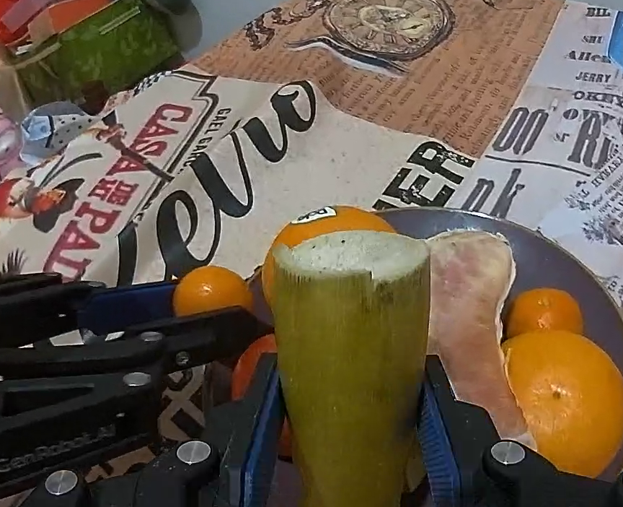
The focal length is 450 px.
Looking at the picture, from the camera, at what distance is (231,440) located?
0.083 m

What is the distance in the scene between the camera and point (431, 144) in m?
0.298

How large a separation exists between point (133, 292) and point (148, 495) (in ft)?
0.392

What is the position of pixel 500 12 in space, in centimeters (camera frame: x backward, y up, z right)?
(-38.5, 25.2, 19.1)

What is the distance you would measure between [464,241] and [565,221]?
0.105m

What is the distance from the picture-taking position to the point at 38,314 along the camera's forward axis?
0.151 meters

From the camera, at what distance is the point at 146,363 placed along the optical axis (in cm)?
12.0

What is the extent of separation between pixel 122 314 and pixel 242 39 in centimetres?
36.7

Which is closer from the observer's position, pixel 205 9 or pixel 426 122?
pixel 426 122

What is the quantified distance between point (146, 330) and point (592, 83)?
0.358m

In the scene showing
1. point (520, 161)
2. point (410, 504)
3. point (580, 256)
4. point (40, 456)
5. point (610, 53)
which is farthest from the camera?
point (610, 53)

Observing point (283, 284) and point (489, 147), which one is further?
point (489, 147)

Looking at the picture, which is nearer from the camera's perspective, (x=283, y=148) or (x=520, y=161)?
(x=520, y=161)

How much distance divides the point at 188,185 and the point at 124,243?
0.190 feet

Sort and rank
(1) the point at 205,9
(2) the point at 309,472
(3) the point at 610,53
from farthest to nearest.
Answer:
(1) the point at 205,9 > (3) the point at 610,53 > (2) the point at 309,472

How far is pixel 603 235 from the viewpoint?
21.3cm

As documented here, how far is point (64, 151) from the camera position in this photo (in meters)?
0.347

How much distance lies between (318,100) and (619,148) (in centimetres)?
23.0

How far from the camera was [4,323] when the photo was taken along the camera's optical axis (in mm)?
138

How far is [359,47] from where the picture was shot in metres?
0.377

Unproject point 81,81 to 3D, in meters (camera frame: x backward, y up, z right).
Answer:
(-1.189, 0.534, -0.728)

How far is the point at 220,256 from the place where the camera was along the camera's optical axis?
0.895 ft

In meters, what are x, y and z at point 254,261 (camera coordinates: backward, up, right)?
(-0.263, -0.005, -0.034)
